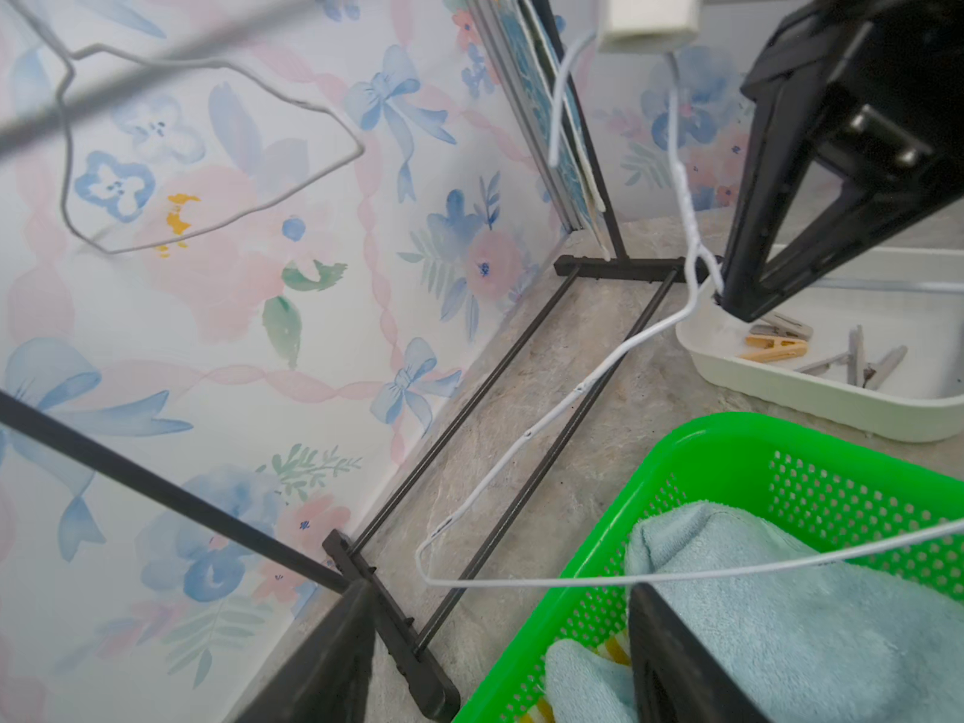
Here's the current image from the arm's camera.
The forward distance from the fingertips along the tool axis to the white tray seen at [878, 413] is 0.20 metres.
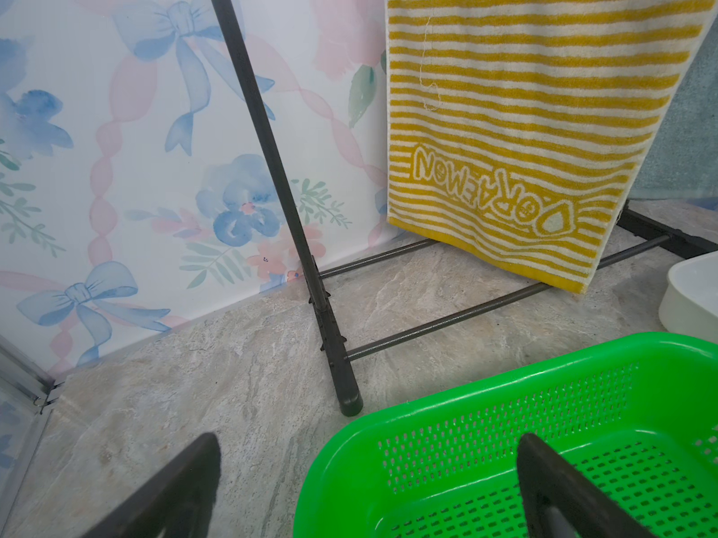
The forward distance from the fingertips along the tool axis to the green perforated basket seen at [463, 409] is 0.11 metres.
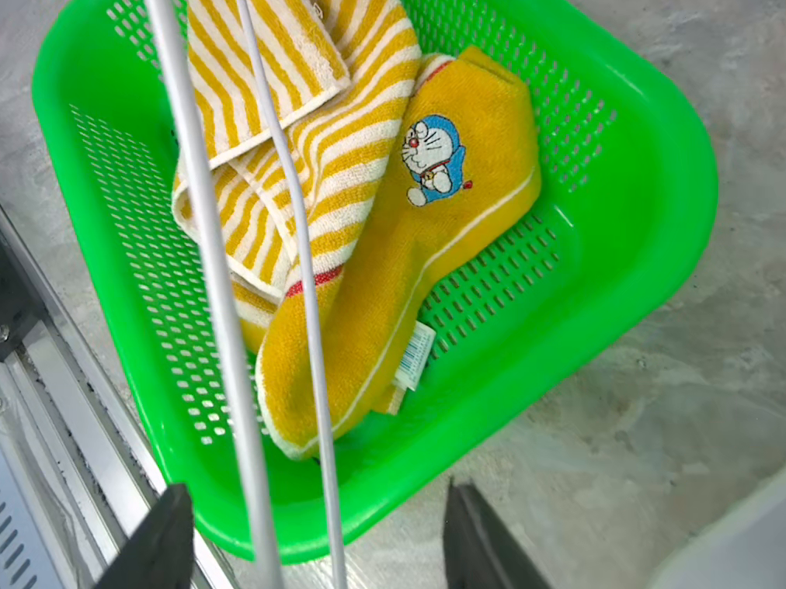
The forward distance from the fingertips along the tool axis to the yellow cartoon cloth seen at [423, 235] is 0.20 metres.
